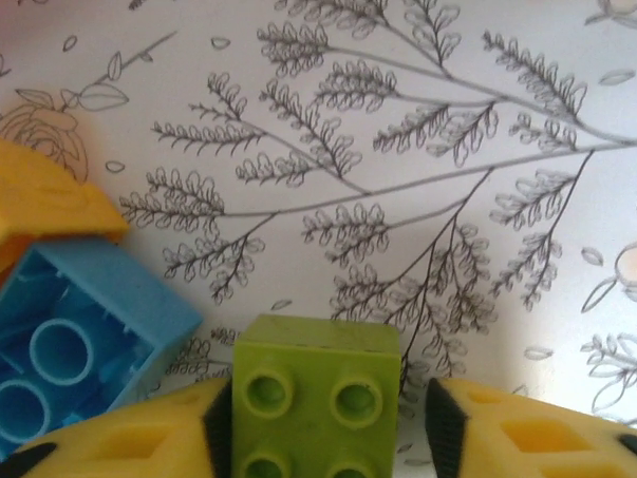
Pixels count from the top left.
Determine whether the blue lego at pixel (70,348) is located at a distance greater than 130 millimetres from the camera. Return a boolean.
False
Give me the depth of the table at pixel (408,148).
9 centimetres
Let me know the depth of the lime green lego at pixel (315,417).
8 centimetres
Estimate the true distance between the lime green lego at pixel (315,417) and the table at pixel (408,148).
6 centimetres
